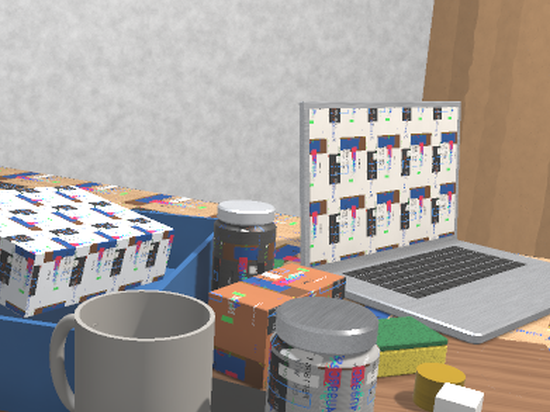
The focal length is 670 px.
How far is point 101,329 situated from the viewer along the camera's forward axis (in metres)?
0.444

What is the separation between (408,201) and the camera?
1.005 metres

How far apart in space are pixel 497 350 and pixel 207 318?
1.244 ft

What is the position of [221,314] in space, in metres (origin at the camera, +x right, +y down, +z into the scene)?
(-0.047, 0.095, 0.581)

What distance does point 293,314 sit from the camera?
1.279 ft

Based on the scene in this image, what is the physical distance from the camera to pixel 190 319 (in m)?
0.452

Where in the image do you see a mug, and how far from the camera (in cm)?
(138, 376), 37.8 cm

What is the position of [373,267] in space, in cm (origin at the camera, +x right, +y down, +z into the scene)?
(12.9, 8.3, 91.2)

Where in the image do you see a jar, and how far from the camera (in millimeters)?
[318, 411], 376 millimeters

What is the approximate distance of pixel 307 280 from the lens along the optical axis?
2.101 ft

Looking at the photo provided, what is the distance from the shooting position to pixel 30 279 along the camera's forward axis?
0.562 m

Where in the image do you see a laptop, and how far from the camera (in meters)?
[408, 222], 1.009 meters

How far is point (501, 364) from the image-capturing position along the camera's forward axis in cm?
66.3

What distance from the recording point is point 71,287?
0.613m
